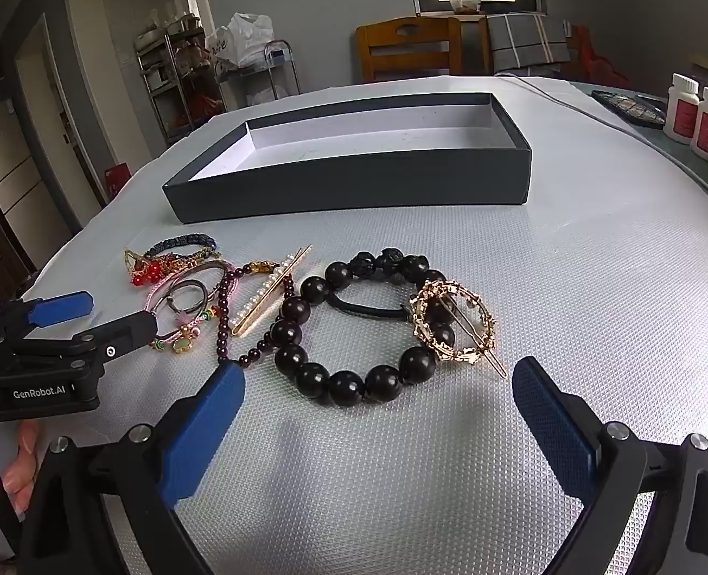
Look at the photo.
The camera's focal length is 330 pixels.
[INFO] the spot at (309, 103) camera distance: 53.9 centimetres.
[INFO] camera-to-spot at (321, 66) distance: 117.4 centimetres.
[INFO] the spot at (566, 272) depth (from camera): 15.1 centimetres.
